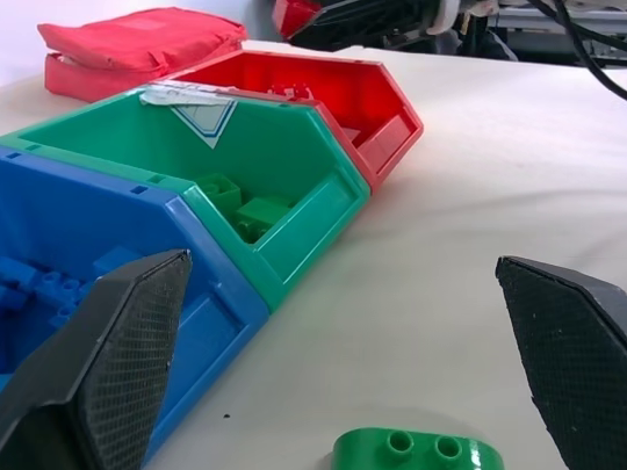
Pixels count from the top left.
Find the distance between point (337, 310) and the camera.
240 millimeters
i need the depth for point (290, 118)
286 millimeters
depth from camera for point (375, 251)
283 millimeters
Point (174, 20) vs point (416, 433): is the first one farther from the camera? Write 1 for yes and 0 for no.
1
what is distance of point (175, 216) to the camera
184 millimeters
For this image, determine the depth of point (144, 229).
195 millimeters
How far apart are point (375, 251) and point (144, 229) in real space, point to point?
142 millimeters
